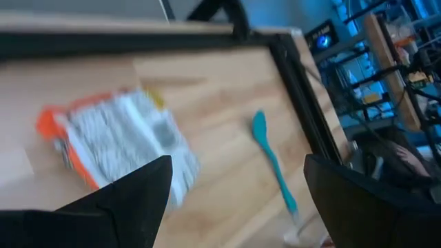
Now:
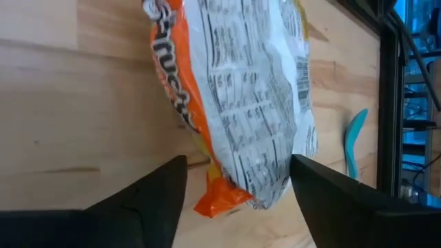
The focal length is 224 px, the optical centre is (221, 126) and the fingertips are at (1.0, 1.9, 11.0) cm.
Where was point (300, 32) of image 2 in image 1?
[153, 108]
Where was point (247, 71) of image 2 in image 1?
[117, 151]
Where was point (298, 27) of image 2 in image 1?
[151, 107]
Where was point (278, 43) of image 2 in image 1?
[137, 125]
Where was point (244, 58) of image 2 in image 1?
[115, 145]
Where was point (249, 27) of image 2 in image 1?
[115, 128]
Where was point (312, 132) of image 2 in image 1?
[189, 156]
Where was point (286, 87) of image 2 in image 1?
[148, 144]
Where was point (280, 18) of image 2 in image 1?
[135, 111]
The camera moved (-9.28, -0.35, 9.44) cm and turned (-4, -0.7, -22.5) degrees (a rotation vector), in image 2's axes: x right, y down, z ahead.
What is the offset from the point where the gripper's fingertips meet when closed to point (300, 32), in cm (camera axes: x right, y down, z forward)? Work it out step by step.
Same point in image 1: (153, 108)
Lens distortion: small
With the camera's turn undone = (153, 108) rotated by (4, 0.7, 22.5) degrees = (170, 68)
Disparity in x = 170 − 300 = -130 px
Pixels from centre = 170 − 221 = -51 px
Depth = (focal length × move right − pixels from centre × move ahead) ÷ disparity = (224 × (-9.28) − (-51) × 9.44) ÷ (-130) = (-2078.72 − (-481.44)) ÷ (-130) = -1597.28 ÷ (-130) = 12.3 cm
Right of the camera = (x − centre x) × depth ÷ focal length = (300 − 221) × 12.3 ÷ 224 = 4.3 cm
Down from the camera = (y − centre y) × depth ÷ focal length = (32 − 126) × 12.3 ÷ 224 = -5.2 cm
From the fingertips = (right, down, depth) − fingertips = (4.3, -5.2, 12.3) − (1.0, 1.9, 11.0) = (3.3, -7.1, 1.3) cm
Between the fingers? no
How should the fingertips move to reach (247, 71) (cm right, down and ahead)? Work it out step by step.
Same point in image 1: (117, 151)
Lens distortion: small
With the camera's turn undone = (117, 151) rotated by (4, 0.7, 22.5) degrees = (122, 95)
Disparity in x = 122 − 247 = -125 px
Pixels from centre = 122 − 221 = -99 px
Depth = (focal length × move right − pixels from centre × move ahead) ÷ disparity = (224 × (-9.28) − (-99) × 9.44) ÷ (-125) = (-2078.72 − (-934.56)) ÷ (-125) = -1144.16 ÷ (-125) = 9.2 cm
Right of the camera = (x − centre x) × depth ÷ focal length = (247 − 221) × 9.2 ÷ 224 = 1.1 cm
Down from the camera = (y − centre y) × depth ÷ focal length = (71 − 126) × 9.2 ÷ 224 = -2.3 cm
From the fingertips = (right, down, depth) − fingertips = (1.1, -2.3, 9.2) − (1.0, 1.9, 11.0) = (0.1, -4.2, -1.8) cm
Between the fingers? no
